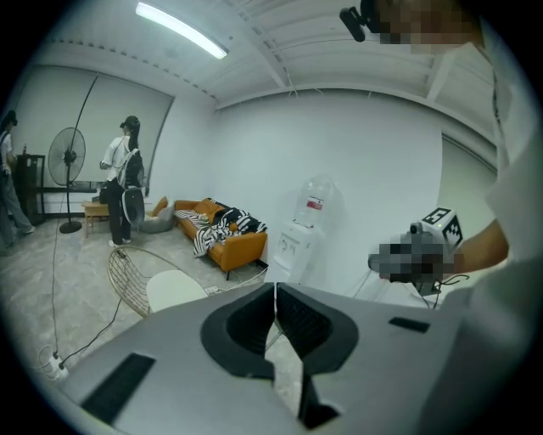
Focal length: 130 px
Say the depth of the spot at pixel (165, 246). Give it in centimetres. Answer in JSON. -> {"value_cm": 155}
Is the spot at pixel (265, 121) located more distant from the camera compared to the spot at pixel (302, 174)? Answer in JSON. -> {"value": true}
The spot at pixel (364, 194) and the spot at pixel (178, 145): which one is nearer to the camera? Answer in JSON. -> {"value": "spot at pixel (364, 194)"}
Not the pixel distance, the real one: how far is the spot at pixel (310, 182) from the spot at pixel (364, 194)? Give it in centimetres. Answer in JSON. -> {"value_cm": 64}
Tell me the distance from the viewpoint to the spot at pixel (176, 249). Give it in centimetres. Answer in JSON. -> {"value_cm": 160}
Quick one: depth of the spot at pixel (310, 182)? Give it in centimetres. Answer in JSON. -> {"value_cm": 120}
